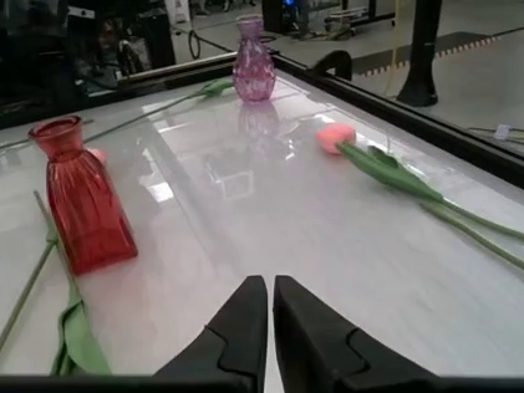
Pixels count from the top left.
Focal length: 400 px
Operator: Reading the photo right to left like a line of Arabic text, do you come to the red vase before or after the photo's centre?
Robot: After
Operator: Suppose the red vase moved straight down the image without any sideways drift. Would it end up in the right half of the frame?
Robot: No
